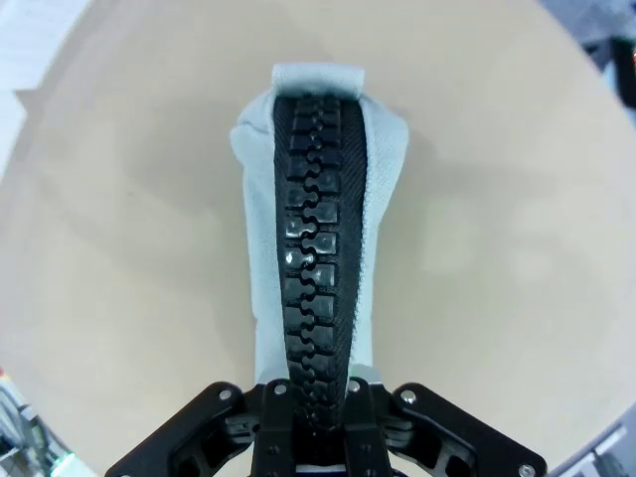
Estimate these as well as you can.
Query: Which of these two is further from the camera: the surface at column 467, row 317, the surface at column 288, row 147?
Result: The surface at column 467, row 317
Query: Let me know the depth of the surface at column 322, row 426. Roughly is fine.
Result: Approx. 10 cm
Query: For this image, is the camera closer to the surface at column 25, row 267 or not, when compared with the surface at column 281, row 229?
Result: Nope
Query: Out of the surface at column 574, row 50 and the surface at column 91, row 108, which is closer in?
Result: The surface at column 574, row 50
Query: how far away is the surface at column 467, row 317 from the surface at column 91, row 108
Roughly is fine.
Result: Approx. 28 cm
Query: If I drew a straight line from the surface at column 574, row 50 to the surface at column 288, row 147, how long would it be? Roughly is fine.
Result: Approx. 18 cm
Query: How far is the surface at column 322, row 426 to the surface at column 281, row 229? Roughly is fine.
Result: Approx. 6 cm
